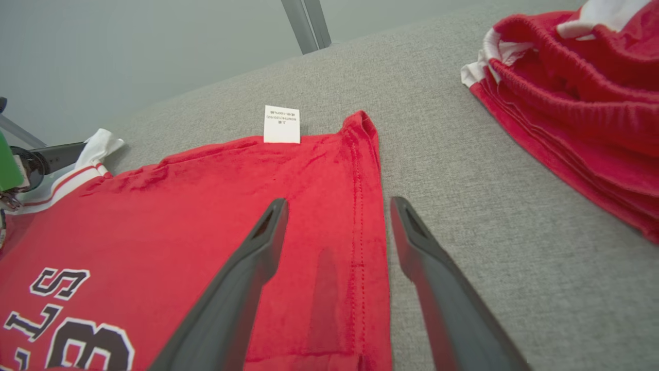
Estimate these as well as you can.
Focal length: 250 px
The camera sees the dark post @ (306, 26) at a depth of 0.55 meters.
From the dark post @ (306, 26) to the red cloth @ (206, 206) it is 0.51 meters.
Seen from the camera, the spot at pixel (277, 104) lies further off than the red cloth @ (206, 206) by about 0.06 meters.
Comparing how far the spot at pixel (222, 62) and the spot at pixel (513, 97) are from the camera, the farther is the spot at pixel (222, 62).
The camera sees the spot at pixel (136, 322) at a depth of 0.15 meters.
